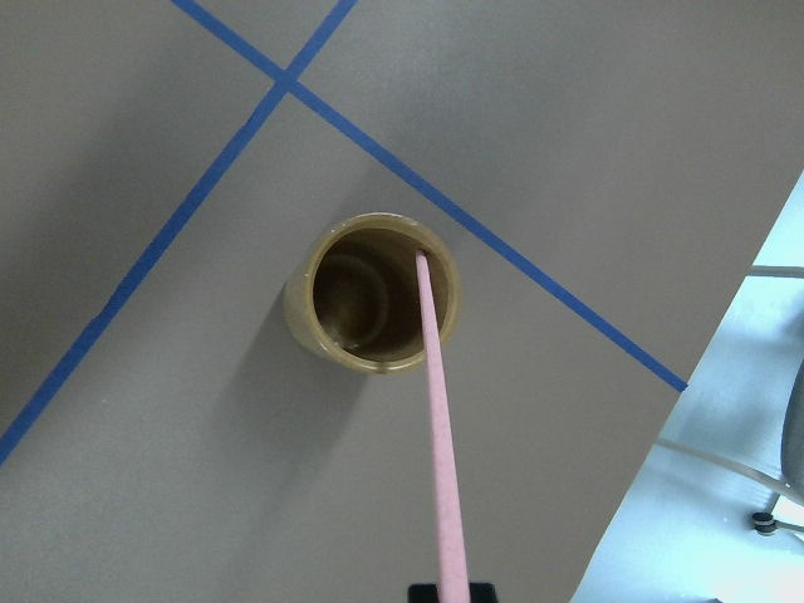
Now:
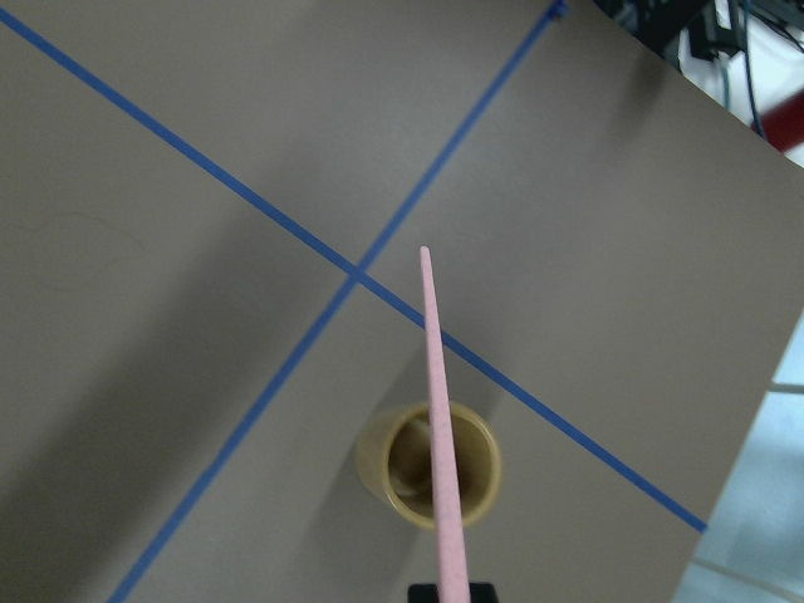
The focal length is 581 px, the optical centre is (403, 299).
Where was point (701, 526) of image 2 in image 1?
[682, 387]
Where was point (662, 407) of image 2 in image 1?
[648, 257]
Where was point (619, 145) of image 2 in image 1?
out of view
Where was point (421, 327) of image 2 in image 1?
[367, 151]
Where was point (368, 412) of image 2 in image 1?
[301, 253]
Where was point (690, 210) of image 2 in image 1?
[697, 24]
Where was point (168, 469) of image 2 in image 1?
[45, 316]
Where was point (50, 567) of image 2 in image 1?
out of view
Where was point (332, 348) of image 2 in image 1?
[253, 173]
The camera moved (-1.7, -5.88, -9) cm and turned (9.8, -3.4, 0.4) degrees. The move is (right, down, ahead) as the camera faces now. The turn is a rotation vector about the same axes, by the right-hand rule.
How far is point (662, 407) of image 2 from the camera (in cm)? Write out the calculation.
In image 1: (648, 257)
Lens distortion: small
Corrected for the turn = (648, 257) rotated by (-9.8, 3.4, -0.4) degrees = (690, 355)
Shift in y = 355 − 407 = -52 px
Pixels from centre = 355 − 299 = 56 px
Depth = (focal length × move down − pixels from centre × move ahead) ÷ shift = (581 × (-5.88) − 56 × (-9)) ÷ (-52) = (-3416.28 − (-504)) ÷ (-52) = -2912.28 ÷ (-52) = 56.0 cm
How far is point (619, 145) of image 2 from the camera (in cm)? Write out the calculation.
In image 1: out of view, so can't triangulate
Depth ≈ 60.5 cm
